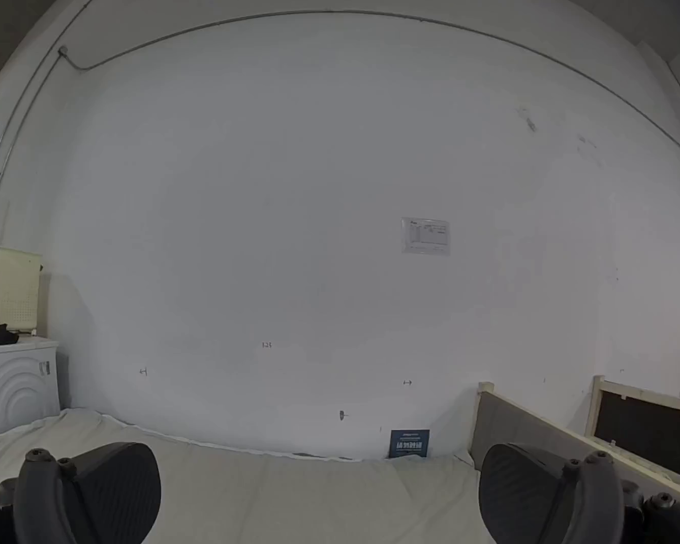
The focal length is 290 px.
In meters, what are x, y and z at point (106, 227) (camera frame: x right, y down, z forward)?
(-1.286, -0.296, 1.256)

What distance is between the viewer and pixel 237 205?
127.3 centimetres

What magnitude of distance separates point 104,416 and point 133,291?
65.9cm

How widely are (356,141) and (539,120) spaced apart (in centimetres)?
126.2

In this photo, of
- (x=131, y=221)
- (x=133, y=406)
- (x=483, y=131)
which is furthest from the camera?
(x=483, y=131)

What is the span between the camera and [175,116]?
1.352 m

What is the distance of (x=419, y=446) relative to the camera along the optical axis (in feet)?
3.638

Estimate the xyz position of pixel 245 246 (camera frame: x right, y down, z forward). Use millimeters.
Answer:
(-417, -118, 1243)

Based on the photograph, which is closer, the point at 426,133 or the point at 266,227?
the point at 266,227

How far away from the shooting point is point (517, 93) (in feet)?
4.820

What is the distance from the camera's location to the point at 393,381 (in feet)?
3.823

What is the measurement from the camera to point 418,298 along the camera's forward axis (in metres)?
1.228

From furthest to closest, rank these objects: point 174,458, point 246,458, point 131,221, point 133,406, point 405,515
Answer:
point 131,221
point 133,406
point 246,458
point 174,458
point 405,515

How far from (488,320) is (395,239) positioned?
56.7 cm

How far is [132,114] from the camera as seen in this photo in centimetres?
136.3

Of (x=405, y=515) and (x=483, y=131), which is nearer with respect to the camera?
(x=405, y=515)

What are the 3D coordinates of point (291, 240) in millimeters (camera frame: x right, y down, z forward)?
(-208, -141, 1253)

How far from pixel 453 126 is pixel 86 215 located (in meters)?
2.150

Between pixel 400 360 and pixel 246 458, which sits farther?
pixel 400 360

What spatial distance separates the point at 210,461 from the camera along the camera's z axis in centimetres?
85.8

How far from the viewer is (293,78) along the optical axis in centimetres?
140.0

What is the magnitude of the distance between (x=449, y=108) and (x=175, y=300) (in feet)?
5.712

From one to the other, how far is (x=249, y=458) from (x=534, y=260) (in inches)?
63.71
